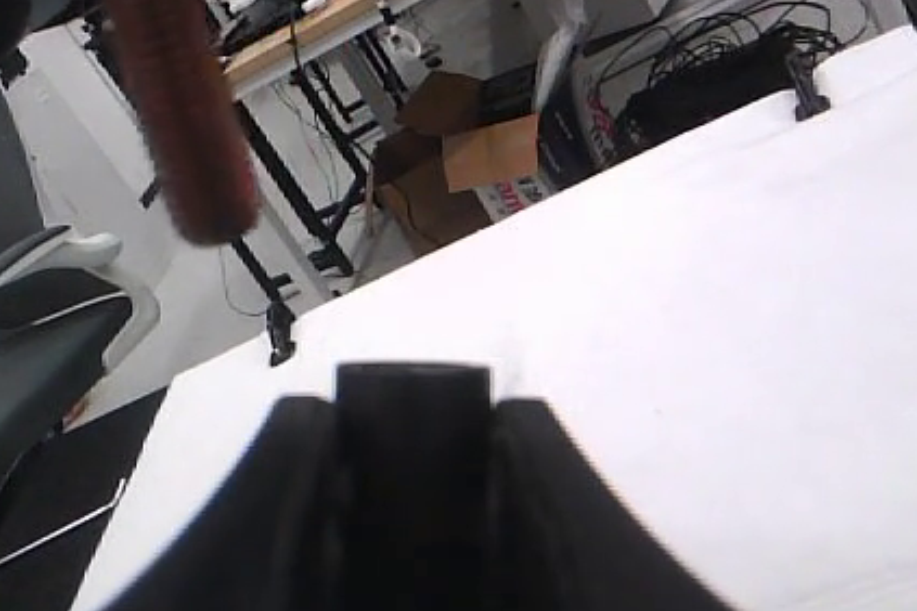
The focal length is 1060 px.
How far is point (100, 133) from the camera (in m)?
3.725
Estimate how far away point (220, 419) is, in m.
0.756
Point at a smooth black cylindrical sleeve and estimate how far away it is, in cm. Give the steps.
Position in the image: (410, 542)
Endpoints: (339, 532), (488, 535)
Size in the image = sqrt((488 - 339)^2 + (535 - 532)^2) = 149 px
Real size ≈ 1.5 cm
Distance = focal length * real size / size in the image = 1060 * 1.5 / 149 = 10.7 cm
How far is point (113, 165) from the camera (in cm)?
372.6
